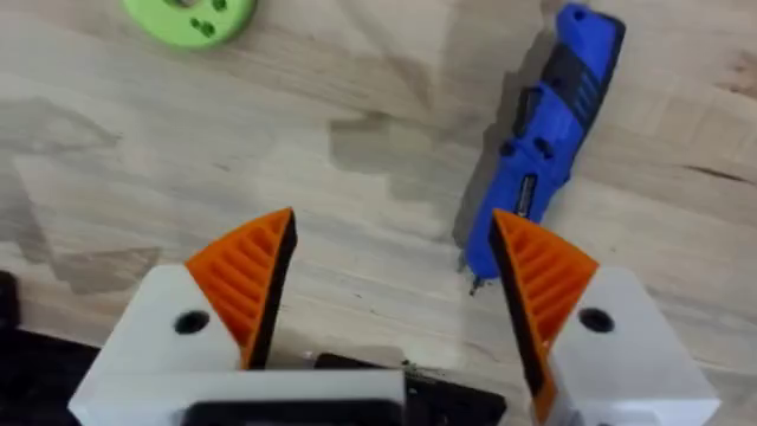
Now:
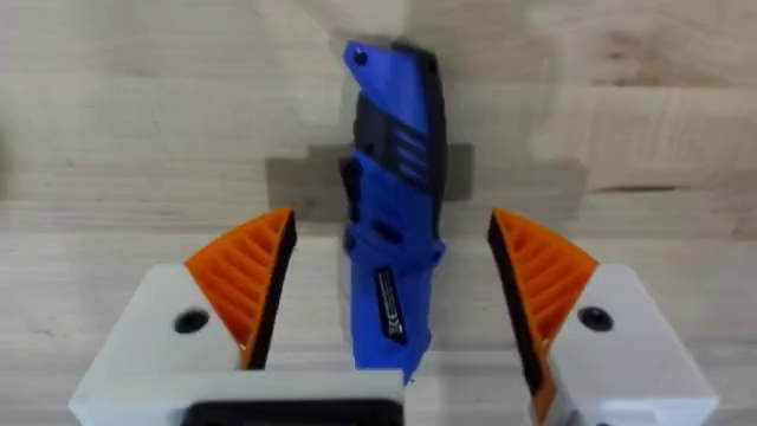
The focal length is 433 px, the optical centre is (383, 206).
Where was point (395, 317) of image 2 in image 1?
[524, 215]
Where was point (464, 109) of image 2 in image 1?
[616, 77]
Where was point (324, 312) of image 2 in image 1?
[448, 209]
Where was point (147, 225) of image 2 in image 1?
[347, 101]
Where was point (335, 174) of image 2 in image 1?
[503, 100]
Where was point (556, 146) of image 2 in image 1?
[670, 124]
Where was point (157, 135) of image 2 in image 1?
[388, 33]
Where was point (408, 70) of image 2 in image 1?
[608, 32]
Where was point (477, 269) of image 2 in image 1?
[575, 205]
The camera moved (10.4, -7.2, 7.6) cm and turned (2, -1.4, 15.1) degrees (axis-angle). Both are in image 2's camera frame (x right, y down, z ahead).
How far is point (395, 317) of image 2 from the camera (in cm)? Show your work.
Same point in image 1: (524, 215)
Lens distortion: small
Without the rotation = (524, 215) rotated by (-2, 1.4, -15.1) degrees = (535, 191)
Shift in x = 535 - 395 = 140 px
Pixels from centre = 535 - 383 = 152 px
Depth = (focal length * move right - pixels from centre * move ahead) / shift = (433 * 10.4 - 152 * 7.6) / 140 = (4503.2 - 1155.2) / 140 = 3348 / 140 = 23.9 cm
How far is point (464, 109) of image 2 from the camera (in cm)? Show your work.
Same point in image 1: (616, 77)
Lens distortion: small
Without the rotation = (616, 77) rotated by (-2, 1.4, -15.1) degrees = (587, 34)
Shift in x = 587 - 464 = 123 px
Pixels from centre = 587 - 383 = 204 px
Depth = (focal length * move right - pixels from centre * move ahead) / shift = (433 * 10.4 - 204 * 7.6) / 123 = (4503.2 - 1550.4) / 123 = 2952.8 / 123 = 24.0 cm
